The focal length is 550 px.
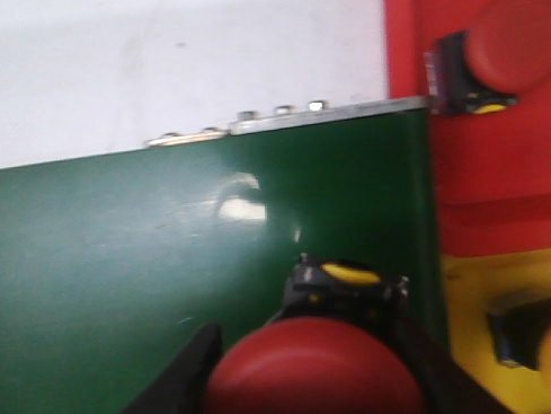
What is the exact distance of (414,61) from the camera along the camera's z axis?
25.1 centimetres

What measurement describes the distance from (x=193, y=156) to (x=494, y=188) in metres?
0.157

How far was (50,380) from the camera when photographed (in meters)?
0.221

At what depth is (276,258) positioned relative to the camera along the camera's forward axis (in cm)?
21.8

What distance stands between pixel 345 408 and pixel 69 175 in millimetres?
170

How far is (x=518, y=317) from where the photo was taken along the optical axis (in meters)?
0.250

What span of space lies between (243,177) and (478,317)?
149 millimetres

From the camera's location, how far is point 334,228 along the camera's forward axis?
0.711 ft

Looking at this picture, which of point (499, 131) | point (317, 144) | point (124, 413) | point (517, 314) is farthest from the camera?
point (499, 131)

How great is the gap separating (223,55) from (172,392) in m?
0.225

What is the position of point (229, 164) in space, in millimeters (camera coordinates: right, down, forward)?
(-18, -17, 216)

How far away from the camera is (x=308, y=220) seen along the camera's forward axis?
217 mm

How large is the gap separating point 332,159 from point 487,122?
4.34 inches

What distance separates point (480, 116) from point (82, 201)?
7.64 inches

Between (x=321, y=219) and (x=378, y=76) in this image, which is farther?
(x=378, y=76)

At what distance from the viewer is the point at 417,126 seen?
215 millimetres

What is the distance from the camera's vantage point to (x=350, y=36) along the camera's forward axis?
0.924 feet

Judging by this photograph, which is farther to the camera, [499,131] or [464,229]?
[499,131]

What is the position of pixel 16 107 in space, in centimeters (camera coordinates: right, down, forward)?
(-12.9, -4.9, 28.7)

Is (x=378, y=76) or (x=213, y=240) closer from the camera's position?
(x=213, y=240)

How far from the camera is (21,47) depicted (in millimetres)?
287

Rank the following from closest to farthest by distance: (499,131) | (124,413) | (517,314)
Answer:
(124,413) → (517,314) → (499,131)

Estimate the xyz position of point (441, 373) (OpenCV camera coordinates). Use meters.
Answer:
(0.027, 0.027, 0.088)
